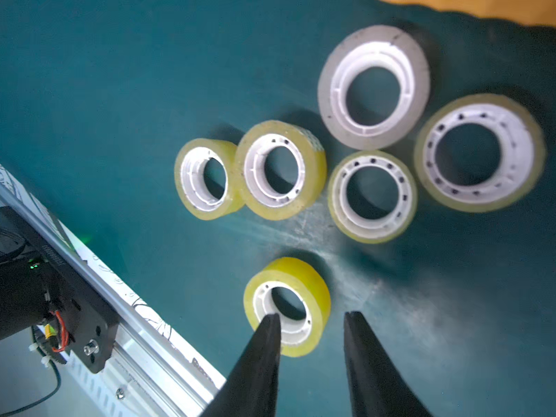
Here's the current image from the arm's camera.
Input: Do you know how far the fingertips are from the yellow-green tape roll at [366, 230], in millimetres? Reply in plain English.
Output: The yellow-green tape roll at [366, 230] lies roughly 51 mm from the fingertips.
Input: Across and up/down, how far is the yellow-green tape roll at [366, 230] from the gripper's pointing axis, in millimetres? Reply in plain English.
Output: Aligning the claw with the yellow-green tape roll at [366, 230] in the gripper's own frame takes 29 mm right and 26 mm up.
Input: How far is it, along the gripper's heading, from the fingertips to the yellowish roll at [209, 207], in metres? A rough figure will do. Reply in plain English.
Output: In the gripper's forward direction, the gap from the tips to the yellowish roll at [209, 207] measures 0.06 m.
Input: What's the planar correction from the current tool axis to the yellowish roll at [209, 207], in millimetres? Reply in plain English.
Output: Aligning the claw with the yellowish roll at [209, 207] in the end effector's frame takes 60 mm left and 22 mm up.
